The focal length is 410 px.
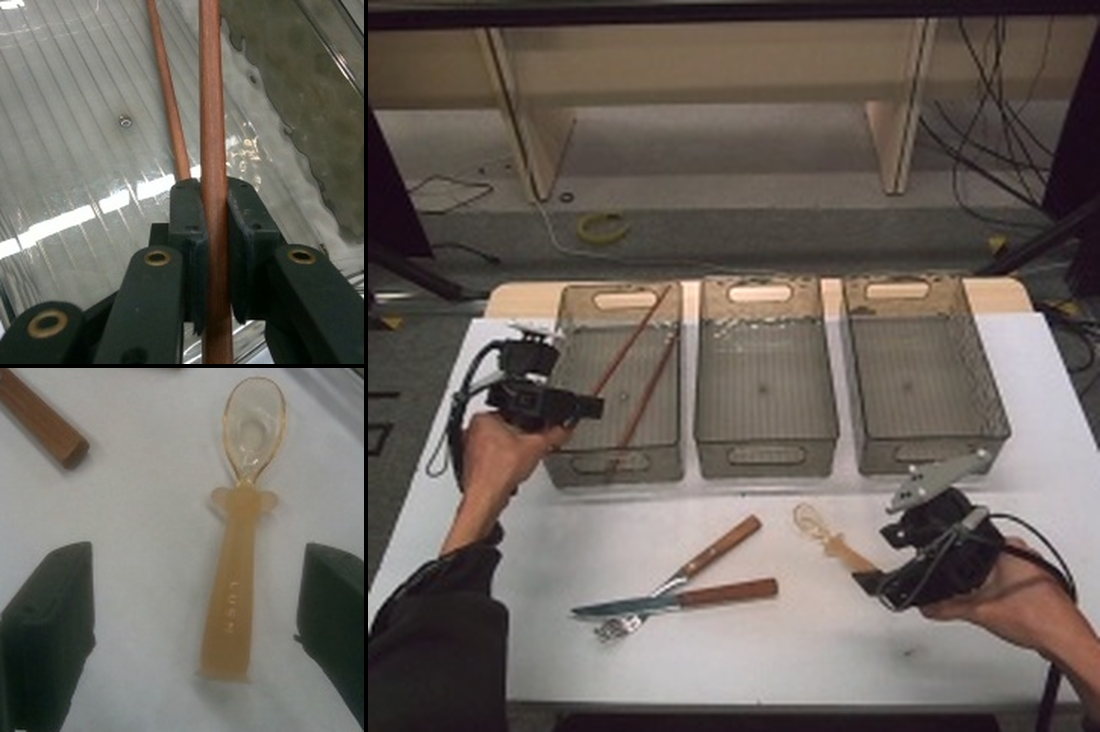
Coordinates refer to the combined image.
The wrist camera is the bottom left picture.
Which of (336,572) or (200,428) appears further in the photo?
(200,428)

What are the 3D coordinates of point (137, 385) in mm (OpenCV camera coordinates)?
(-23, -83, 202)

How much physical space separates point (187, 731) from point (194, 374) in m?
0.164

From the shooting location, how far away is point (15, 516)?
0.599ft

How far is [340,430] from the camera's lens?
19.0cm

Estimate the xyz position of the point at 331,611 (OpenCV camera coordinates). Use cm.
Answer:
(3.2, 1.3, 8.8)

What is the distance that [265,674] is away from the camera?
6.30 inches

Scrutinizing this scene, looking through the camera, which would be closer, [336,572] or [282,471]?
[336,572]

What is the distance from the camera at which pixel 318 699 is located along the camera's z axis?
15.7cm

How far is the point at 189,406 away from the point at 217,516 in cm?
5.9

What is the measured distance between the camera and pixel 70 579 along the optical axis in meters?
0.081

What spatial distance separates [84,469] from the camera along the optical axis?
18.8 cm

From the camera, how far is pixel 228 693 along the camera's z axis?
0.158 m

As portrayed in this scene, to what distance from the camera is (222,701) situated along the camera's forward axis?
158 millimetres

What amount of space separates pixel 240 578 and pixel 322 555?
64 millimetres

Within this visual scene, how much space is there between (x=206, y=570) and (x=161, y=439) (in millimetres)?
67

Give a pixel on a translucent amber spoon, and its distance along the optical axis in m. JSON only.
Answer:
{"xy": [243, 535], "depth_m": 0.166}
